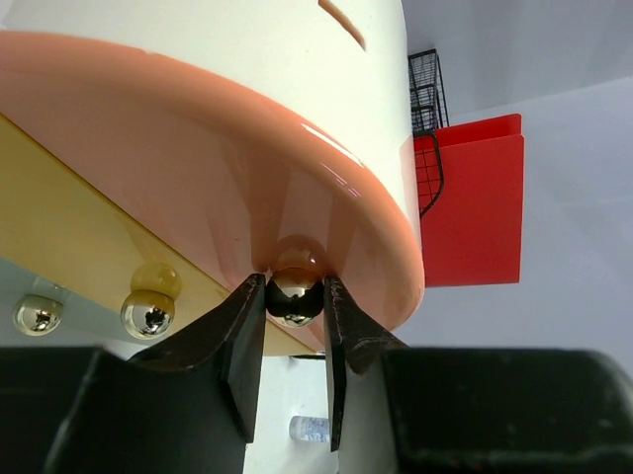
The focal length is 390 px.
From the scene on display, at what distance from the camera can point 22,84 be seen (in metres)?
0.083

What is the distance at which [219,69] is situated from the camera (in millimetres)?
88

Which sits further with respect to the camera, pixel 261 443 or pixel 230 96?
pixel 261 443

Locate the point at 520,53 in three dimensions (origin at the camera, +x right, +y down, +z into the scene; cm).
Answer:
(37.3, -33.0, 67.7)

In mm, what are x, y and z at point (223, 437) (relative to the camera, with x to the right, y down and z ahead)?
(-17, 39, 76)

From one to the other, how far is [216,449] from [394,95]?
0.448ft

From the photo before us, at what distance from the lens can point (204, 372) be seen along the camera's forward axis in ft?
0.205

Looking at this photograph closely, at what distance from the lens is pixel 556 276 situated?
81.7cm

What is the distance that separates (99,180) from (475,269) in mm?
457

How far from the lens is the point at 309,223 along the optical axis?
11.8 centimetres

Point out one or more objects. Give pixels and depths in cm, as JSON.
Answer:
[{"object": "shiny metal ball knob", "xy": [294, 299], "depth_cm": 13.9}]

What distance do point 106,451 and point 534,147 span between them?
98.3 cm

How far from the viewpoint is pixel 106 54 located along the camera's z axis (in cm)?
8.0

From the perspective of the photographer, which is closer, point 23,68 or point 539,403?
point 539,403

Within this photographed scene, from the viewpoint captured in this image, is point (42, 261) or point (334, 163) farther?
point (42, 261)

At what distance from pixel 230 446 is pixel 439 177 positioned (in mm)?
338

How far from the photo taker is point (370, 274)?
142mm

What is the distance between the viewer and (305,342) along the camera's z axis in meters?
0.226
